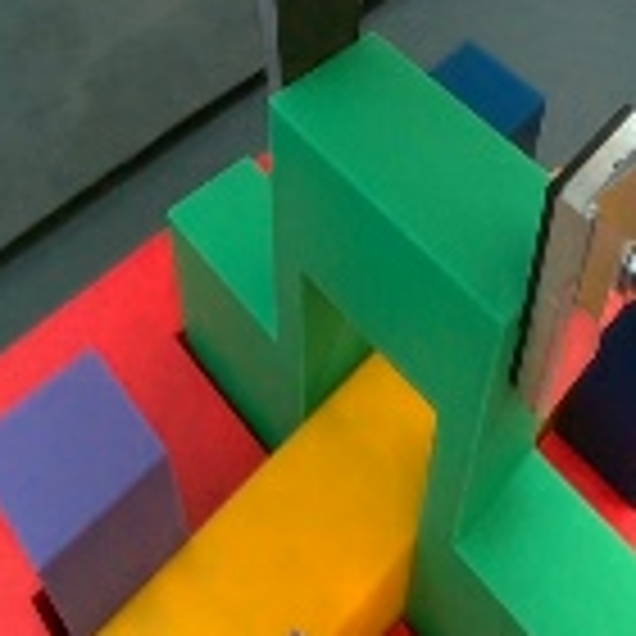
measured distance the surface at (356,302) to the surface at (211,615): 6.2 cm
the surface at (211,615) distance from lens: 15.9 cm
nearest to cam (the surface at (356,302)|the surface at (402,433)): the surface at (356,302)
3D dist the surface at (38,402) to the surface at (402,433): 8.5 cm
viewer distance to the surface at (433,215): 13.1 cm
